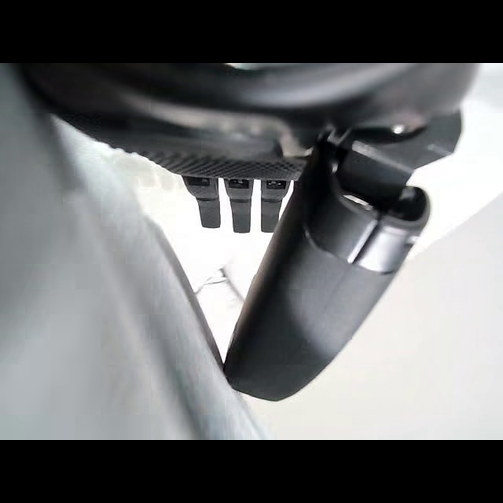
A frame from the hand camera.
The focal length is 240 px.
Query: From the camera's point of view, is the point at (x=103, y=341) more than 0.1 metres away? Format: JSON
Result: {"estimate": false}
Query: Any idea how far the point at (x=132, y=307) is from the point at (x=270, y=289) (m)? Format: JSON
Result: {"estimate_m": 0.040}
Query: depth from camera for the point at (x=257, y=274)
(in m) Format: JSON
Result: {"estimate_m": 0.078}
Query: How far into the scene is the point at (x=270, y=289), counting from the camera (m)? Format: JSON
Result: {"estimate_m": 0.072}
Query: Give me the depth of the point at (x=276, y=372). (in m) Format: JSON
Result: {"estimate_m": 0.089}
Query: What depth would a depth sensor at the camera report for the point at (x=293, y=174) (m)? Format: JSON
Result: {"estimate_m": 0.082}
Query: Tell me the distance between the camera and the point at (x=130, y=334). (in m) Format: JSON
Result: {"estimate_m": 0.065}
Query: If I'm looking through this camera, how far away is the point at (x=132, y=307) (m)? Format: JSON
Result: {"estimate_m": 0.068}
